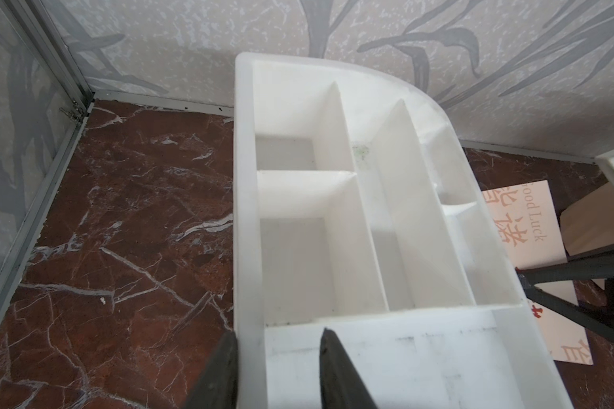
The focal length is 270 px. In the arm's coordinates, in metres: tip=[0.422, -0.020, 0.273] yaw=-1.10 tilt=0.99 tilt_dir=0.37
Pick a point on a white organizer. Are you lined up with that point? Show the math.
White organizer: pixel (340, 121)
Going straight down, the gripper lands at: (244, 350)
Error right in the picture: about 0.042 m
Error up in the picture: about 0.117 m
Picture right, in the arm's axes = (cos(yaw), sin(yaw)) = (cos(-1.10), sin(-1.10)) = (0.454, -0.891)
Picture up, in the arm's axes = (-sin(yaw), cos(yaw)) = (0.891, 0.454)
Move = error right * picture right + error up * picture up = 0.042 * (0.454, -0.891) + 0.117 * (0.891, 0.454) = (0.123, 0.016) m
Target = tip + move = (0.422, -0.020) + (0.123, 0.016) = (0.545, -0.004) m
Length of the move = sqrt(0.123^2 + 0.016^2) = 0.124 m
Lined up (within 0.02 m)? 0.124 >= 0.02, so no
